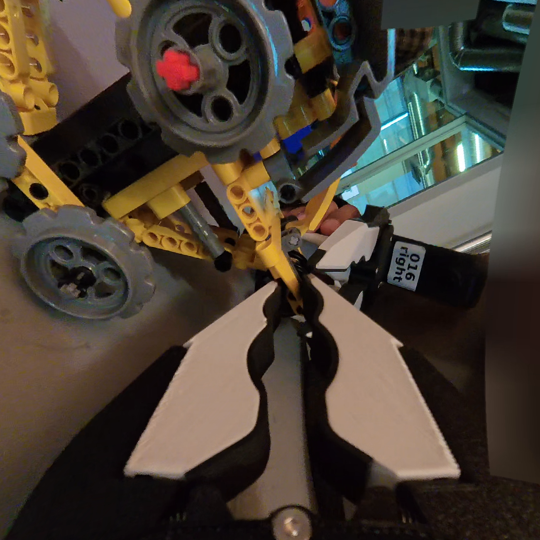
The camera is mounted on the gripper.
the point at 138,337 depth estimate: 14.9 centimeters
the point at 468,72 depth estimate: 391.9 centimeters
the point at 12,359 depth estimate: 9.9 centimeters
the point at 396,194 depth estimate: 478.0 centimeters
the point at 277,345 depth estimate: 29.7 centimeters
the point at 460,401 depth estimate: 7.1 centimeters
the point at 168,63 depth: 7.6 centimeters
